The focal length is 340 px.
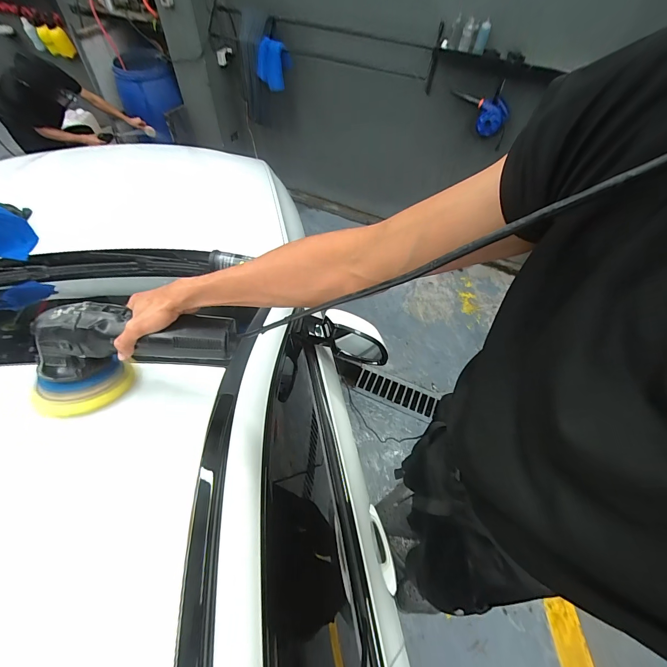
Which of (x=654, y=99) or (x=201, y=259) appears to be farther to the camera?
(x=201, y=259)

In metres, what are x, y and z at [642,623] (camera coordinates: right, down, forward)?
(0.191, 0.179, 0.209)

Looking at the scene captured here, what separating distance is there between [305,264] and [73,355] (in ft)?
1.210

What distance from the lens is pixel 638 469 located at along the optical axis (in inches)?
6.93

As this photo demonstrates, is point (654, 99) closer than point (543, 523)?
Yes

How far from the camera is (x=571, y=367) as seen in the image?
0.221 m

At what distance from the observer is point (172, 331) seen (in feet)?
1.611

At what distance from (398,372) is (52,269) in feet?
6.381

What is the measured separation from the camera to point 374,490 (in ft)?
6.284

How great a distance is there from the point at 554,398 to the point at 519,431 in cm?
9.5

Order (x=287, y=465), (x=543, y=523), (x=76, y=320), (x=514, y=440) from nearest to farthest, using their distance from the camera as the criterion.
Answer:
1. (x=543, y=523)
2. (x=514, y=440)
3. (x=76, y=320)
4. (x=287, y=465)

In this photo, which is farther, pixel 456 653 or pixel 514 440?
pixel 456 653

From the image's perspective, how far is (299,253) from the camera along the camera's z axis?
39.5 cm

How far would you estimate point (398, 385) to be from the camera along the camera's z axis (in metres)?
2.312

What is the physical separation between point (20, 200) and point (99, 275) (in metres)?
1.468

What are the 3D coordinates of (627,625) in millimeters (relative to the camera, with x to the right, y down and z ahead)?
(193, 191, 222)

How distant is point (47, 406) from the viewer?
0.502 meters

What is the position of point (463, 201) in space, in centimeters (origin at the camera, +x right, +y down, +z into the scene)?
(10.9, -11.0, 28.3)

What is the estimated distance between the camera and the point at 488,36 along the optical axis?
1592mm

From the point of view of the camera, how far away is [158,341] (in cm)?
49.3

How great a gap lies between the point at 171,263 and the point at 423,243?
126.9 cm

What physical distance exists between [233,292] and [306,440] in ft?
6.244

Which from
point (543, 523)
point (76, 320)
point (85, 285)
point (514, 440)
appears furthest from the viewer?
point (85, 285)
